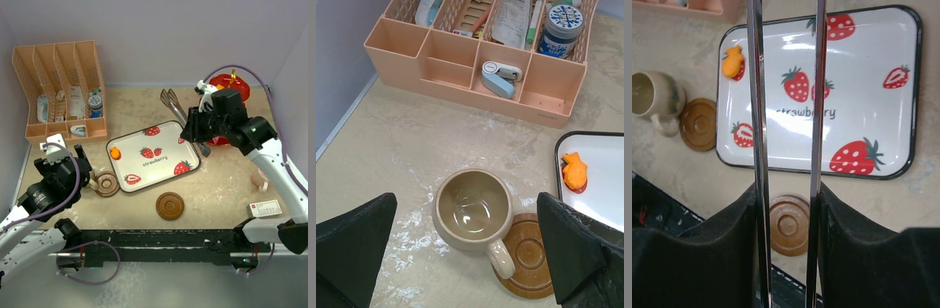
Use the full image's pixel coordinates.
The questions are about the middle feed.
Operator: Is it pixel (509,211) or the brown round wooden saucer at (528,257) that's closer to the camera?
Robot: pixel (509,211)
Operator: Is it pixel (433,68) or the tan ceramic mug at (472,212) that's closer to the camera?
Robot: tan ceramic mug at (472,212)
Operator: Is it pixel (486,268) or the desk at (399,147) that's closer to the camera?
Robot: pixel (486,268)
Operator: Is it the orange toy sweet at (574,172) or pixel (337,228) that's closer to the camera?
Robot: pixel (337,228)
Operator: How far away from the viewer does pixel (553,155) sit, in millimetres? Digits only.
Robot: 398
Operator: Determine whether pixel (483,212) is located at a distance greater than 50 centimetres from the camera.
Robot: no
